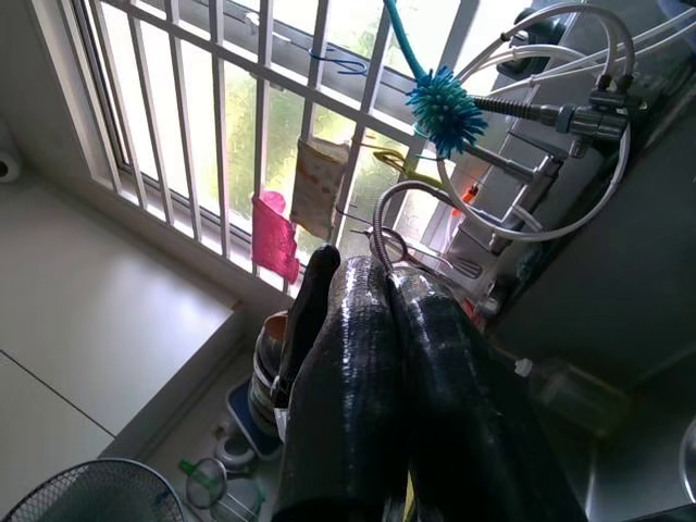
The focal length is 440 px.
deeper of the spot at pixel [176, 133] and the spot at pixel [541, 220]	The spot at pixel [176, 133]
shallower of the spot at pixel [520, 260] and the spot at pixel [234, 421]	The spot at pixel [520, 260]
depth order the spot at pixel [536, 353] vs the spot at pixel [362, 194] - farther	The spot at pixel [362, 194]
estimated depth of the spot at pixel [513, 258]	70.0 cm
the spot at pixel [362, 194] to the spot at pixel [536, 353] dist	43.6 cm
